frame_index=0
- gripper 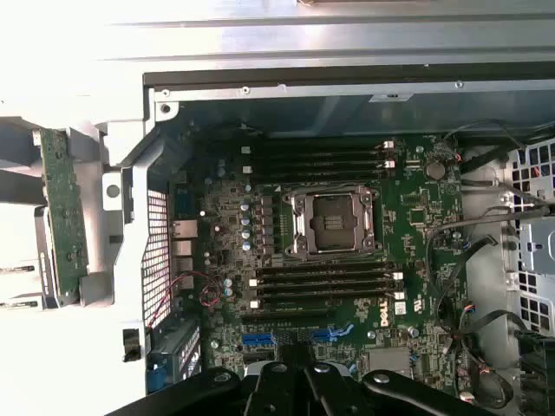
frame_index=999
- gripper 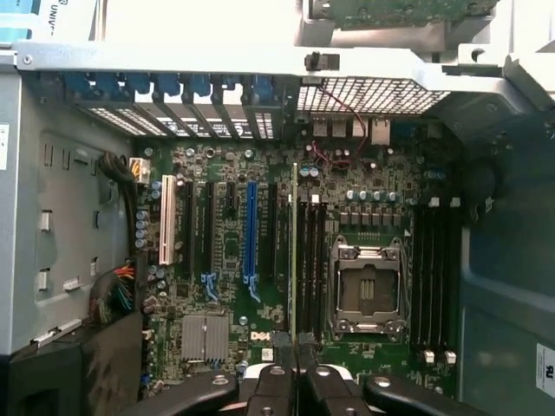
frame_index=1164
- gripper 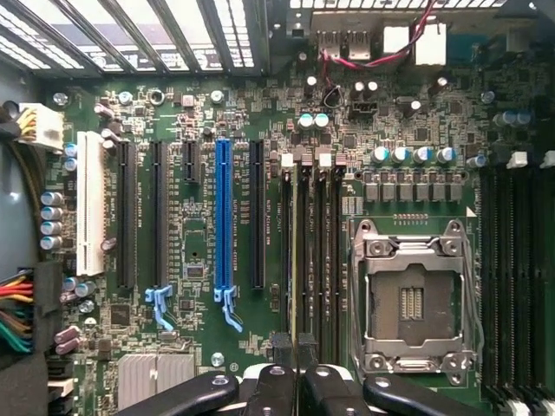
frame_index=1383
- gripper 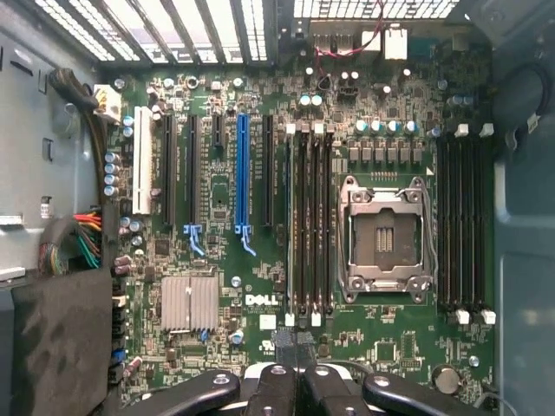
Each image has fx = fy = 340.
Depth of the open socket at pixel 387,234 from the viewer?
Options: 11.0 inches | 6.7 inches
11.0 inches

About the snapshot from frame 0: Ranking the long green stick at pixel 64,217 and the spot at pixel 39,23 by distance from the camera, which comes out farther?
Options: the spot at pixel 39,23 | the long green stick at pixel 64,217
the spot at pixel 39,23

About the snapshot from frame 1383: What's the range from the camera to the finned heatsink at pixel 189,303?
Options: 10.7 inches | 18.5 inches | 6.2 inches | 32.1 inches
10.7 inches

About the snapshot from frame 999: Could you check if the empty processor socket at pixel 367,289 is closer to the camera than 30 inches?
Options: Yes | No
Yes

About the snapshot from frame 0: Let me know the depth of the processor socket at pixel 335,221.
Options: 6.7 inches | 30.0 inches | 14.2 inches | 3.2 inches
14.2 inches

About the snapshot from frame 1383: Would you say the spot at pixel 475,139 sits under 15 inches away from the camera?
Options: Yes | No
Yes

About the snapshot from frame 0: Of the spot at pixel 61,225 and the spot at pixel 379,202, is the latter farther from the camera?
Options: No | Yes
Yes

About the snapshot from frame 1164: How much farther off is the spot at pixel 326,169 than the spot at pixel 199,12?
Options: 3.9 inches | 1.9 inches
1.9 inches

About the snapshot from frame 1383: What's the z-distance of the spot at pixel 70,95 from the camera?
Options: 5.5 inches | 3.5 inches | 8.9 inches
8.9 inches

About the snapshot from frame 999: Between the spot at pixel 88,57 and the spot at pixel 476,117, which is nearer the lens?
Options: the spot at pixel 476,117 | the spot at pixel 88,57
the spot at pixel 88,57

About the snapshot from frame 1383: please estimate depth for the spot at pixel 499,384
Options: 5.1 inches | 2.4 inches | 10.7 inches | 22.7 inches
10.7 inches

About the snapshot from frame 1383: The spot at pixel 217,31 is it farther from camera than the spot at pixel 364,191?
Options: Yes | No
No

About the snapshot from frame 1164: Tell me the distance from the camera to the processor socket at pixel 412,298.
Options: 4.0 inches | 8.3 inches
8.3 inches

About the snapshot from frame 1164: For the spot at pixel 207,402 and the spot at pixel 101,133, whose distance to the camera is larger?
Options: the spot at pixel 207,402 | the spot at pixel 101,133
the spot at pixel 101,133

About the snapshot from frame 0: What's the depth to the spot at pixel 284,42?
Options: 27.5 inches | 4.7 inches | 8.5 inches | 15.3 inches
15.3 inches

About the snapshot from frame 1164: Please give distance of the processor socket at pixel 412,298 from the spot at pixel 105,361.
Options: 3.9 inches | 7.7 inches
7.7 inches

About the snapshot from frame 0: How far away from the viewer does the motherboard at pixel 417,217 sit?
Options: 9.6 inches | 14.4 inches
14.4 inches

